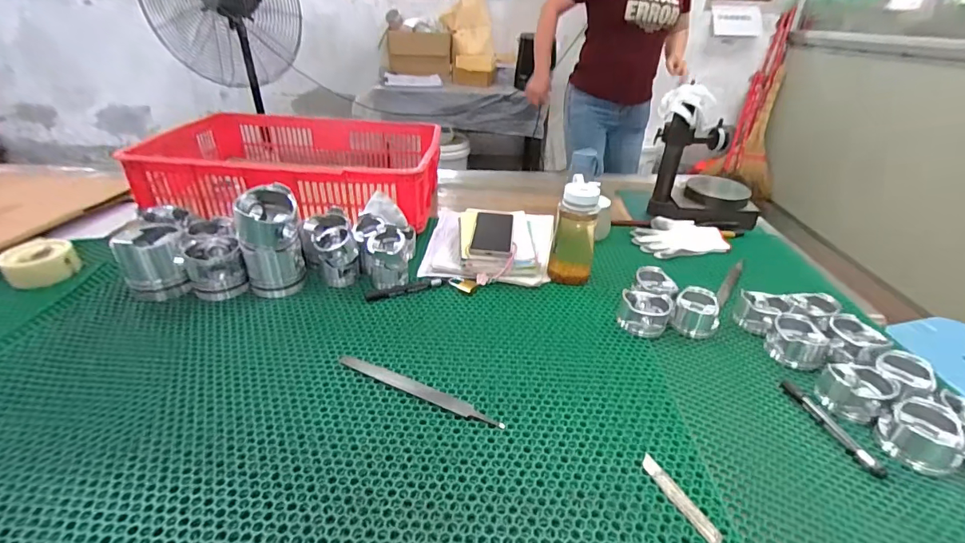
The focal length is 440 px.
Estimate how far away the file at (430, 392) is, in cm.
57.7
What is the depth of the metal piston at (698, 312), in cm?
71.6
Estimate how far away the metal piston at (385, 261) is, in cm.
76.6
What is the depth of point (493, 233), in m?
0.85
